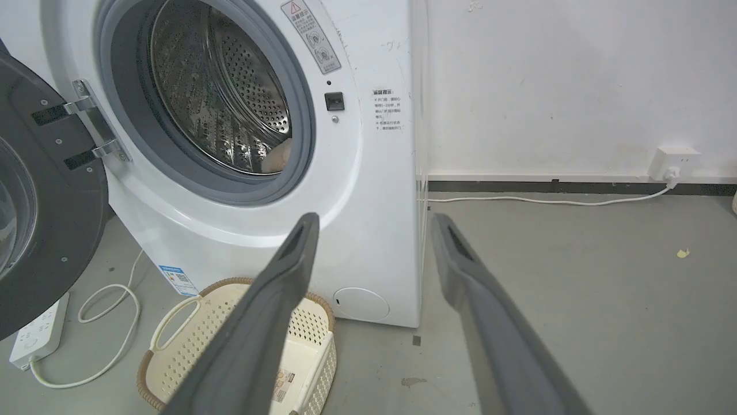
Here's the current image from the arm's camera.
foreground pick, the point at x=192, y=90 vs the point at x=165, y=294: point at x=192, y=90
the point at x=443, y=360 distance from the point at x=322, y=181 (centimeters): 41.8
the point at x=91, y=193 depth from viewpoint (centimeters): 45.0
the point at x=443, y=360 depth from viewpoint (centimeters): 54.3
